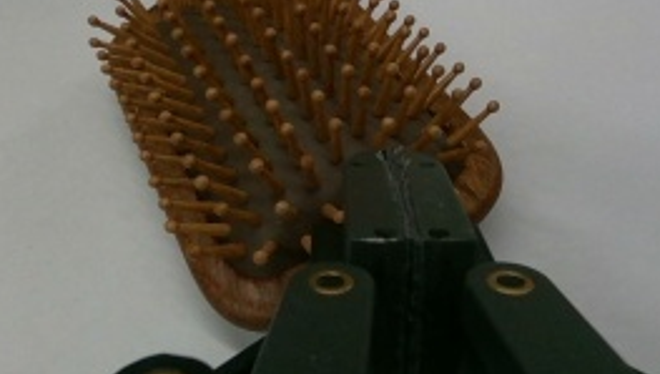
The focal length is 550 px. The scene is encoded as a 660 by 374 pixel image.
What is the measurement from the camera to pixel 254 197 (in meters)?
0.115

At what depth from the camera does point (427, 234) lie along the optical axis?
7.8cm

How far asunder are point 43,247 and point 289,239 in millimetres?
87

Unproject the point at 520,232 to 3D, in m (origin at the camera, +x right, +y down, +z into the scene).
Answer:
(0.051, 0.012, 0.144)

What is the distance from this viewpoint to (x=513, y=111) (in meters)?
0.167

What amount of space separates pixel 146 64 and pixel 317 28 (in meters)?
0.048

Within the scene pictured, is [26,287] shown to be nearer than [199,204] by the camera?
No

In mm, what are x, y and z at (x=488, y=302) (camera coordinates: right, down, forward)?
(19, 14, 66)

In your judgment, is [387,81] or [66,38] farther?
[66,38]

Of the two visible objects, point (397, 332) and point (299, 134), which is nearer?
point (397, 332)

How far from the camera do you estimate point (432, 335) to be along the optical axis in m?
0.078

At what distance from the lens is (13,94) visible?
0.630ft

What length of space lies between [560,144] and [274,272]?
10.0cm

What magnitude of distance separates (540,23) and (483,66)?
0.103 feet

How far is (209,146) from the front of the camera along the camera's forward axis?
123mm

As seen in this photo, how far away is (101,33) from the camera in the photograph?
0.207 meters

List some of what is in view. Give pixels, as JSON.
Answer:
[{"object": "brown wooden paddle hairbrush", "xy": [277, 96]}]

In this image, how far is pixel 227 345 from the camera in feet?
0.410
